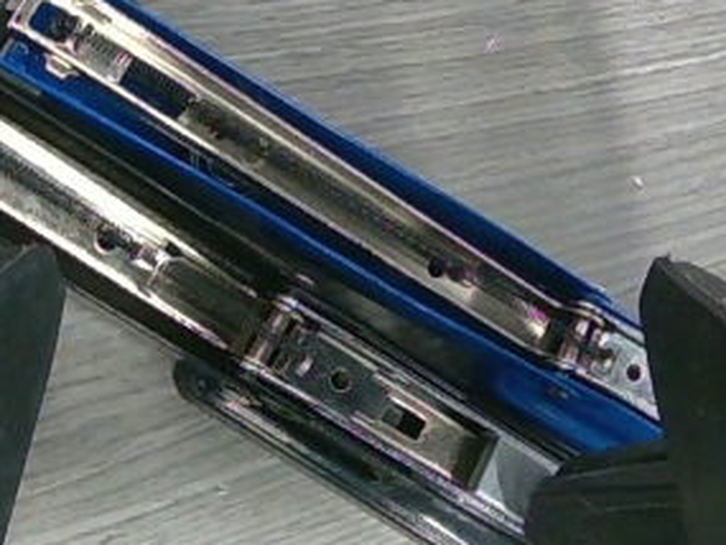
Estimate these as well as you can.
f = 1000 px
Depth reading at the surface at <299, 138>?
[a] 5.2 in
[b] 7.6 in
=> b
camera to the surface at <72, 355> distance pls
[a] 3.3 in
[b] 7.8 in
[c] 5.1 in
=> b
Is the surface at <281, 187> out past 6 in from the camera?
[a] Yes
[b] No
=> a
Could you work out the distance between the surface at <72, 355> and the surface at <19, 429>?
[a] 1.5 in
[b] 2.4 in
=> b
which is deeper the surface at <543, 118> or the surface at <480, 283>
[a] the surface at <543, 118>
[b] the surface at <480, 283>
=> a
Say the depth of the surface at <80, 530>.
[a] 7.8 in
[b] 4.2 in
=> a
I'd like to know the distance between the surface at <299, 138> and the surface at <480, 283>.
[a] 1.3 in
[b] 2.0 in
[c] 3.1 in
[d] 4.8 in
=> b
